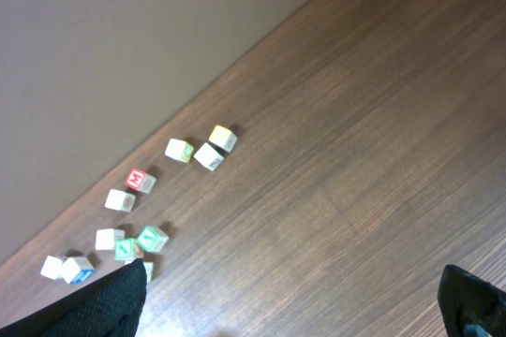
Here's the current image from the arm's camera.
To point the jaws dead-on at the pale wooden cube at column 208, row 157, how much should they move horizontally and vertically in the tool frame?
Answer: 141 millimetres to the left, then 122 millimetres down
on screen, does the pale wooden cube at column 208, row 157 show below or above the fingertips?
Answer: above
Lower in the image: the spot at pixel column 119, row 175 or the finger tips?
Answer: the finger tips
